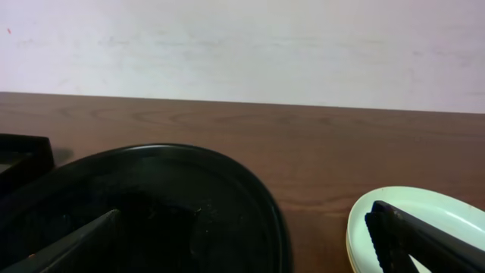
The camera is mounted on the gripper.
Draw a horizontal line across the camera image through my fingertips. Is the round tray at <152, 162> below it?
No.
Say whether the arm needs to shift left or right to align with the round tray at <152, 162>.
Left.
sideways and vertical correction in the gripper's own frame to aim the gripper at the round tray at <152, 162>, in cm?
Left 14.5 centimeters / down 13.5 centimeters.
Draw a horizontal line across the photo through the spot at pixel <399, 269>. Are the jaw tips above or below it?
Above.
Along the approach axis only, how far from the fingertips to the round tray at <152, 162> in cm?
Around 27.3 centimeters.
